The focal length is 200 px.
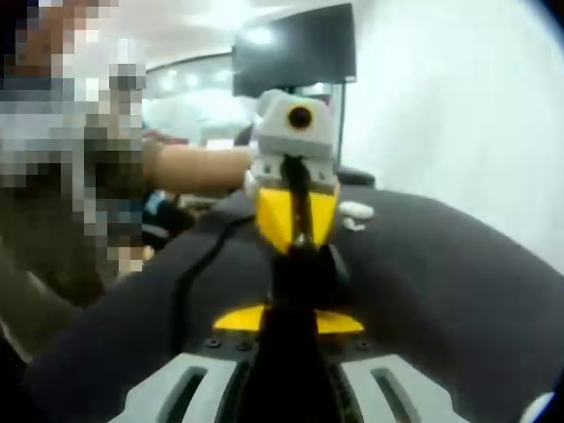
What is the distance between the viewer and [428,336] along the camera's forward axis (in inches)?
3.50

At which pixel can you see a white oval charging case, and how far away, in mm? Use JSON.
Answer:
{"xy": [354, 211], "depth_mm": 331}

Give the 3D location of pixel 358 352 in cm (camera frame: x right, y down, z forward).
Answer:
(2.9, 5.4, 6.0)

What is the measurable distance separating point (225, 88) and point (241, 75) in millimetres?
2087

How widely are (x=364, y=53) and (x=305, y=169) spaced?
1.85 m

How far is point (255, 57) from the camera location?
780 mm

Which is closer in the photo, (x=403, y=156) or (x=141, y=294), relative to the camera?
(x=141, y=294)

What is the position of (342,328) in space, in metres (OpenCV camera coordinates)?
(0.026, 0.052, 0.076)

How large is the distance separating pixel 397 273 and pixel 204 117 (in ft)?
10.18

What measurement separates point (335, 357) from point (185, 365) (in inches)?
2.12

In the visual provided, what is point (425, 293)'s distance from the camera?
0.440ft

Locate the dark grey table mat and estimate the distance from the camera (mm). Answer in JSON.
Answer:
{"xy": [444, 273], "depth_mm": 159}

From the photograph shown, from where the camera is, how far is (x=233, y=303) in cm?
12.9

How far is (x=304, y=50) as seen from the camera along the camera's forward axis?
2.021 ft

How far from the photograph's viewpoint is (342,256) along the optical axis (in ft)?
0.67

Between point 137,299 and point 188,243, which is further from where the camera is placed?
point 188,243

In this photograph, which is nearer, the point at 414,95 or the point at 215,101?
the point at 414,95

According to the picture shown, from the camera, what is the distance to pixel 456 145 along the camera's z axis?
1.644ft

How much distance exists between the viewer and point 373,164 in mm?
1347
